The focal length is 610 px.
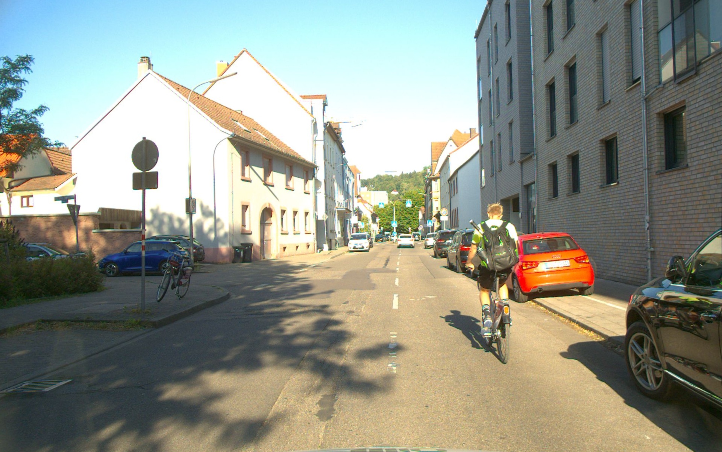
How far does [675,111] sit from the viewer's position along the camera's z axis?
43.0 ft

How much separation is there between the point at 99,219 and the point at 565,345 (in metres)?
26.5

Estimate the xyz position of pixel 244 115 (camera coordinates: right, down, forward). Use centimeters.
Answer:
(-982, -819, 4867)

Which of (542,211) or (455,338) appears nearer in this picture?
(455,338)

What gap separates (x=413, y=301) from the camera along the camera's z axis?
1363cm

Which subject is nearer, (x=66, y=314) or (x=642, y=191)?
(x=66, y=314)

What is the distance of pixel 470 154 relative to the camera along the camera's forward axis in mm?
68409

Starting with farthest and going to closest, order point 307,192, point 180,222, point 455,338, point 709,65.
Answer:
point 307,192
point 180,222
point 709,65
point 455,338

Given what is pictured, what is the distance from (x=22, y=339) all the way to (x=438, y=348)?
6831mm

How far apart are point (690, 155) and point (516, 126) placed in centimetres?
1712

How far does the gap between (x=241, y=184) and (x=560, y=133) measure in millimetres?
19668

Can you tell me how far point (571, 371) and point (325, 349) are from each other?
3.18 meters

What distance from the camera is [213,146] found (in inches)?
1319

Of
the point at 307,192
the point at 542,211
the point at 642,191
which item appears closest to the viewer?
the point at 642,191

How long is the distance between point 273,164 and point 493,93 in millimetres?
14776

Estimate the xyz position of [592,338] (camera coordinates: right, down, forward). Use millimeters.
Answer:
(3308, 1615, 8916)

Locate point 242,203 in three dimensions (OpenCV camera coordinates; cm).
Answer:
(-717, -106, 3508)

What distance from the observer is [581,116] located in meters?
18.8

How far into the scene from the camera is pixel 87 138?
34.8 meters

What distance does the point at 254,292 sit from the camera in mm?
17276

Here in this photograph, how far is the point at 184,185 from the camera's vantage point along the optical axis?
33.8m

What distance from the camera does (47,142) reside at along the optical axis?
1818cm

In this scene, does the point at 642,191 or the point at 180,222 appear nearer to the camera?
the point at 642,191
